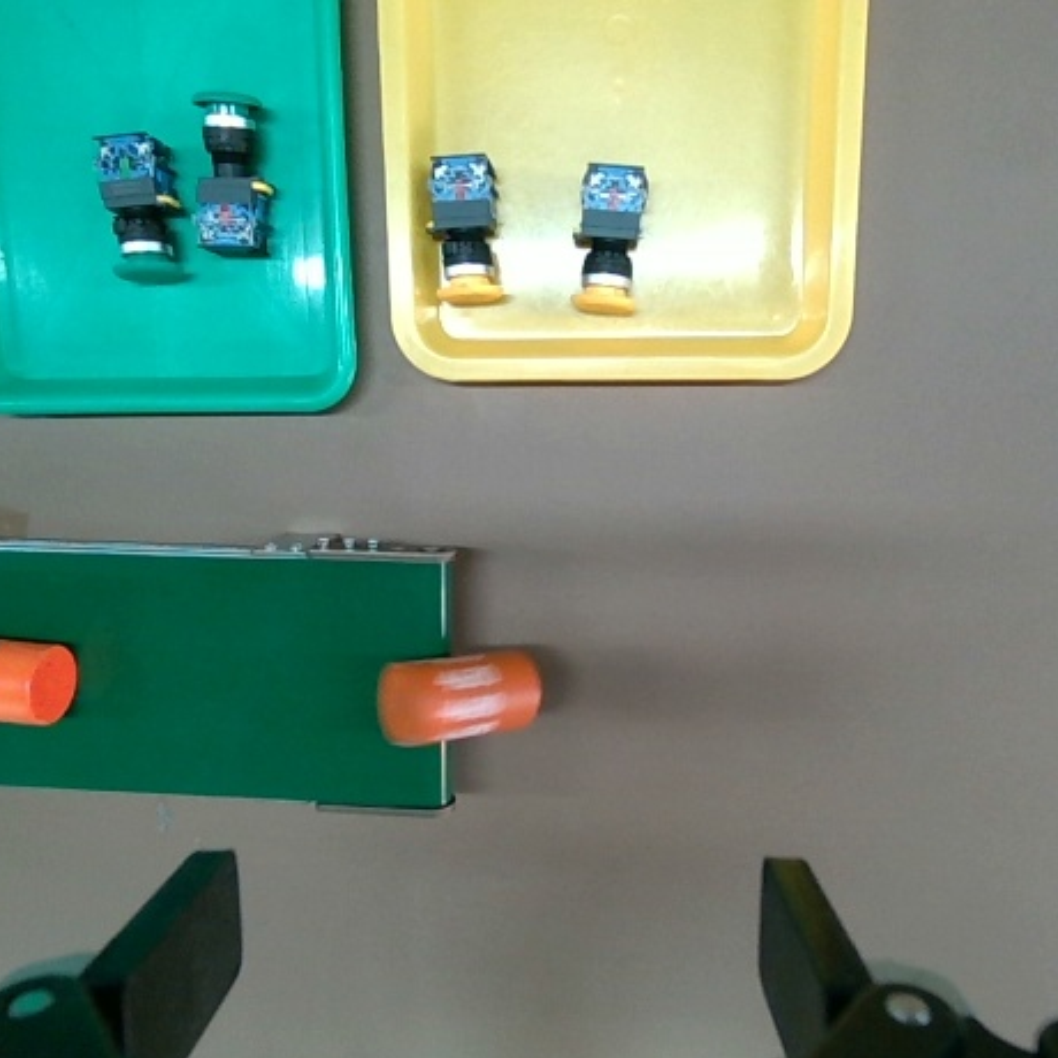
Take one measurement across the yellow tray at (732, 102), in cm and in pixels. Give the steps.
Actual size ≈ 26.5 cm
Opposite edges: (387, 190), (856, 190)
Size in pixels = 856 - 387 = 469 px
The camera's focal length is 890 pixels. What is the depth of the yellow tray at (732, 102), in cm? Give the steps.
Depth = focal length * actual size / size in pixels = 890 * 26.5 / 469 = 50.3 cm
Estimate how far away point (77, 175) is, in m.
0.538
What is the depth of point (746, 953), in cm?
61.6
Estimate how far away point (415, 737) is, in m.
0.507
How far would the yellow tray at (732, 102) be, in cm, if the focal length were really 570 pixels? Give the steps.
Depth = focal length * actual size / size in pixels = 570 * 26.5 / 469 = 32.2 cm
